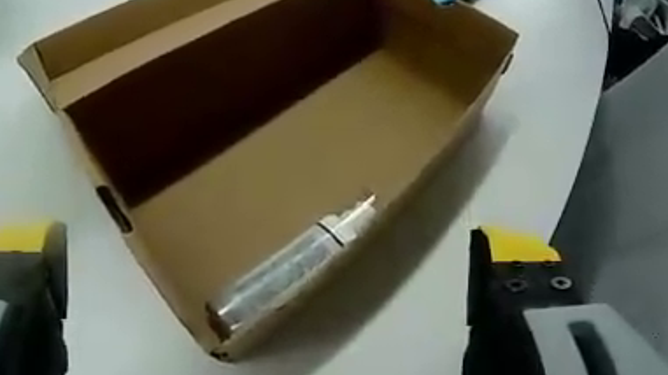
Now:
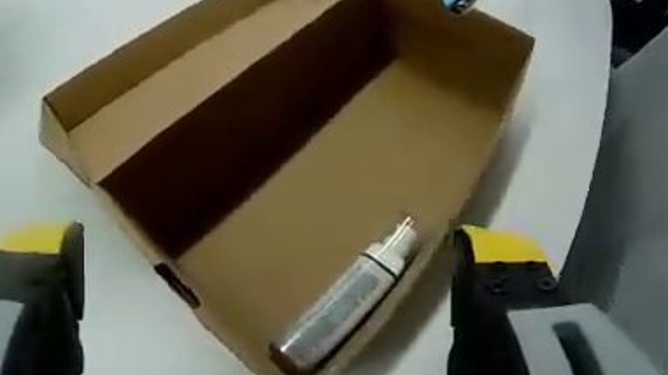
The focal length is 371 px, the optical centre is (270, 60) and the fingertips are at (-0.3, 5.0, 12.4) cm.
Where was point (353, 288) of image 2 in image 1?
[303, 258]
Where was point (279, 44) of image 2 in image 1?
[256, 10]
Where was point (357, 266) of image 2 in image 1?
[309, 236]
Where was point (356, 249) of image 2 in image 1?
[310, 219]
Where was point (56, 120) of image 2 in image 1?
[41, 66]
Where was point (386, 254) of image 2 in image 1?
[343, 229]
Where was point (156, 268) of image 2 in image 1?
[98, 190]
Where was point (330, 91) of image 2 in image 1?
[309, 69]
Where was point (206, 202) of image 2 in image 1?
[170, 156]
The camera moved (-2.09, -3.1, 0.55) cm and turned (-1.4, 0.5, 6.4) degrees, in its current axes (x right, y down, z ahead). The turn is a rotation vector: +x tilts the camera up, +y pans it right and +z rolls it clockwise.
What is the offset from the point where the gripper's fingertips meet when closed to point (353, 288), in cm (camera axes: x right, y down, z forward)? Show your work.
In image 1: (303, 258)
Lens distortion: too large to triangulate
Depth by eye ≈ 18.0 cm
Right of the camera ≈ 4.8 cm
Down from the camera ≈ 13.1 cm
Offset = (right, down, depth) − fingertips = (4.8, 13.1, 18.0) − (-0.3, 5.0, 12.4) = (5.1, 8.1, 5.6) cm
Between the fingers? no
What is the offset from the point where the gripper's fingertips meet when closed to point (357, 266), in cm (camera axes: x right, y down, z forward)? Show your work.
In image 1: (309, 236)
Lens distortion: too large to triangulate
Depth by eye ≈ 19.1 cm
Right of the camera ≈ 5.1 cm
Down from the camera ≈ 12.2 cm
Offset = (right, down, depth) − fingertips = (5.1, 12.2, 19.1) − (-0.3, 5.0, 12.4) = (5.4, 7.2, 6.7) cm
Between the fingers? no
